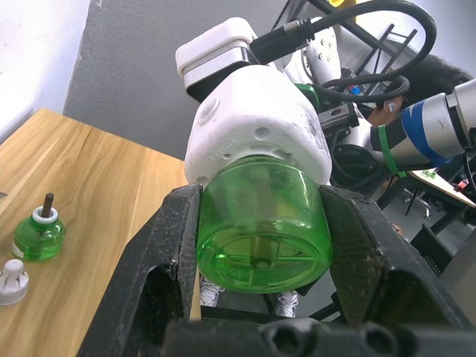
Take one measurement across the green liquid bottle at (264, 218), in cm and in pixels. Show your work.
Actual size ≈ 4.5 cm
Edge pixels: (264, 155), (264, 292)
Apparent size = 292 - 155 = 137 px
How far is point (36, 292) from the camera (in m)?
0.212
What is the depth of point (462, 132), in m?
0.272
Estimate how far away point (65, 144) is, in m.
0.351
